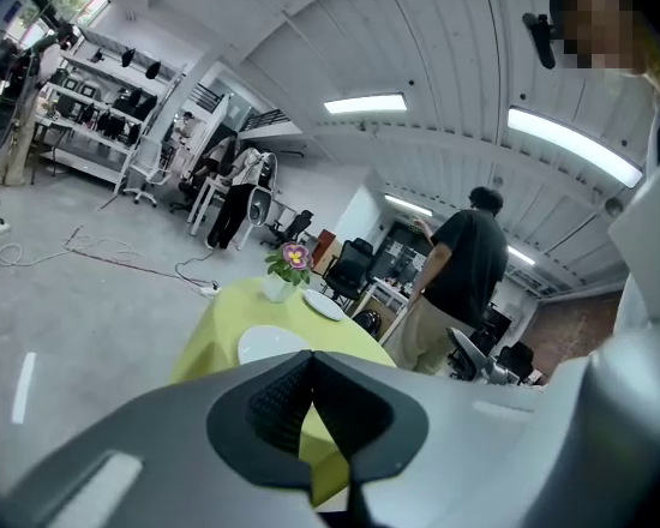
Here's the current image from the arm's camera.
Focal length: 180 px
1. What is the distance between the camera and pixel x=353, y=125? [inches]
109.5 in.
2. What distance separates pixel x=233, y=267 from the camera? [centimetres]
194.4 cm.
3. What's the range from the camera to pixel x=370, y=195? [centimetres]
437.9 cm.
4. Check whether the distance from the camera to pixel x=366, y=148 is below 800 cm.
Yes.
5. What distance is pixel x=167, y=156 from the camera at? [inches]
82.5 in.
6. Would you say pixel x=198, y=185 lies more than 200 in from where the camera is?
No.
